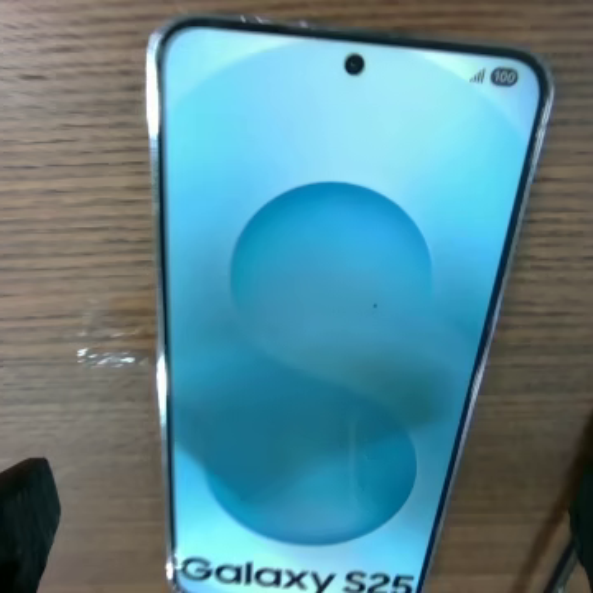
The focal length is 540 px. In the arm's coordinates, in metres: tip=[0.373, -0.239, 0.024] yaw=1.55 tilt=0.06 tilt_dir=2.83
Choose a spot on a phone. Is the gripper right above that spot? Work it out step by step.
Phone: pixel (346, 140)
Where the gripper would land: (314, 402)
Gap right in the picture ≈ 0.006 m
Gap up in the picture ≈ 0.056 m
Picture right, in the arm's axes = (cos(yaw), sin(yaw)) = (cos(1.55), sin(1.55)) = (0.021, 1.000)
Picture up, in the arm's axes = (-sin(yaw), cos(yaw)) = (-1.000, 0.021)
Move = gap right × picture right + gap up × picture up = 0.006 × (0.021, 1.000) + 0.056 × (-1.000, 0.021) = (-0.056, 0.007) m
Goal = tip + move = (0.373, -0.239) + (-0.056, 0.007) = (0.317, -0.232) m
Length of the move = √((-0.056)² + 0.007²) = 0.056 m
Lined up (within 0.02 m)? 0.056 ≥ 0.02, so no
